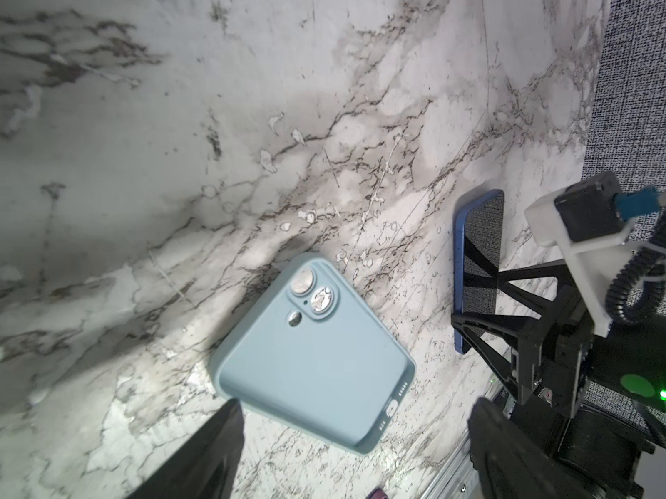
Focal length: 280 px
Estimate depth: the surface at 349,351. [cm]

About 18.0 centimeters.

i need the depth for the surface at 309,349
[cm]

The surface at 309,349 sits about 16.0 centimeters away.

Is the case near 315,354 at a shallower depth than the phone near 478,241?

Yep

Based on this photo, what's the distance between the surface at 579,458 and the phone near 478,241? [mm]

Best guess: 295 millimeters.

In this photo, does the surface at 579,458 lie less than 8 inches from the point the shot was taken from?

Nope

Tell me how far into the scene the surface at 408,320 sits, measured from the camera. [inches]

Close to 8.4 inches.

